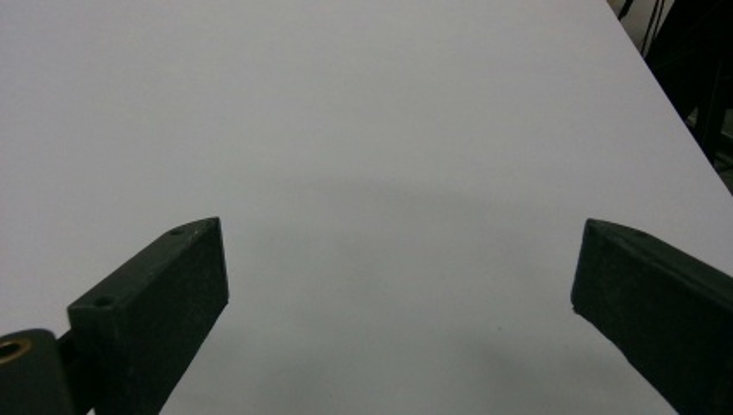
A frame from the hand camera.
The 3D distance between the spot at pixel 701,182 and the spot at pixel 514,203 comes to nine centimetres.
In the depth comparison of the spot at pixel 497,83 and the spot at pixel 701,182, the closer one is the spot at pixel 701,182.
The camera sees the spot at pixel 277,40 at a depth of twenty-four centimetres.
